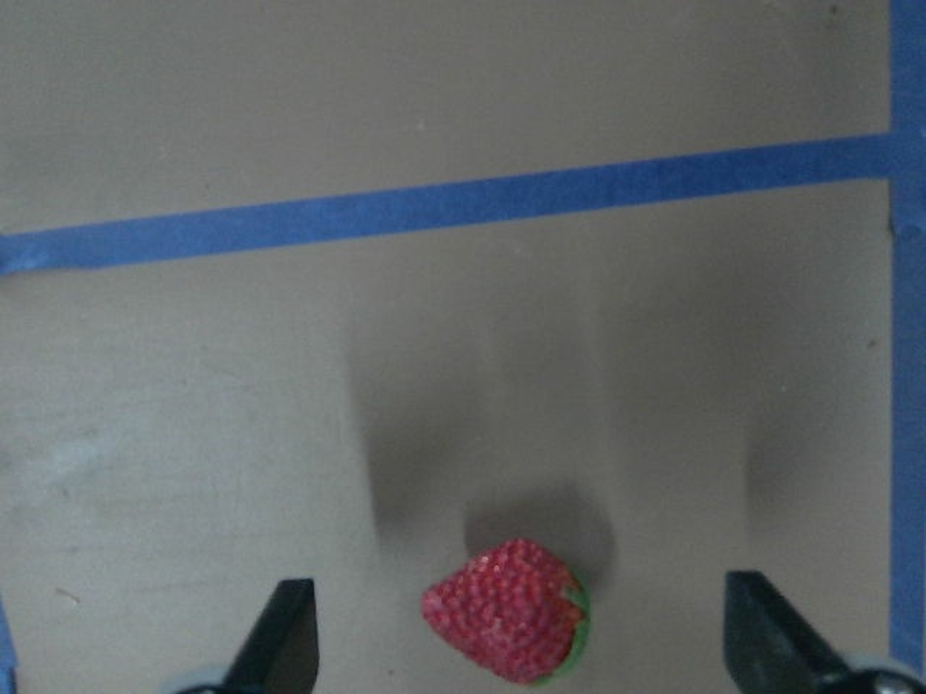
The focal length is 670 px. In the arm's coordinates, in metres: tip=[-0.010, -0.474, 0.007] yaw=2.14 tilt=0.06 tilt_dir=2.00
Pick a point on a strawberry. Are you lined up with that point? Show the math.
Strawberry: pixel (507, 631)
Spot straight below the gripper: (516, 590)
Offset right in the picture: about -0.004 m
Offset up in the picture: about -0.004 m
Picture right, in the arm's axes = (cos(yaw), sin(yaw)) = (cos(2.14), sin(2.14)) = (-0.539, 0.842)
Picture up, in the arm's axes = (-sin(yaw), cos(yaw)) = (-0.842, -0.539)
Move = offset right * picture right + offset up * picture up = -0.004 * (-0.539, 0.842) + (-0.004) * (-0.842, -0.539) = (0.006, -0.001) m
Goal = tip + move = (-0.010, -0.474) + (0.006, -0.001) = (-0.004, -0.475) m
Length of the move = sqrt(0.006^2 + (-0.001)^2) = 0.006 m
Lined up (within 0.02 m)? 0.006 < 0.02, so yes
